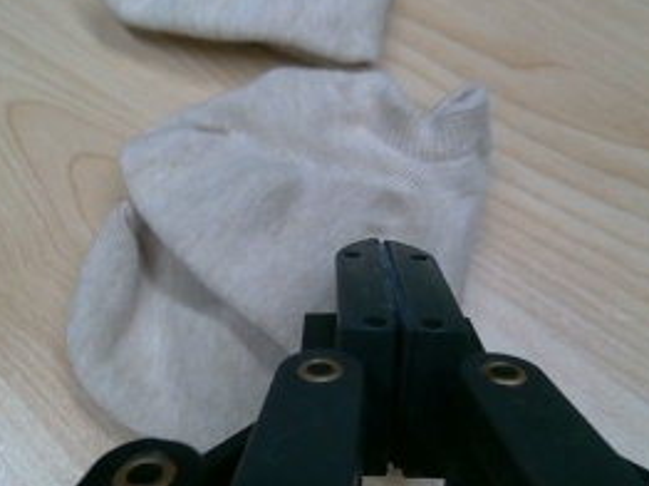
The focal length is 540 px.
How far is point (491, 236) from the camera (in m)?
0.136
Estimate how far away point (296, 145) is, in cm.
13.4
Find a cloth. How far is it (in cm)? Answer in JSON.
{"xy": [308, 13], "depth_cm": 15.1}
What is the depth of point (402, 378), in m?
0.080
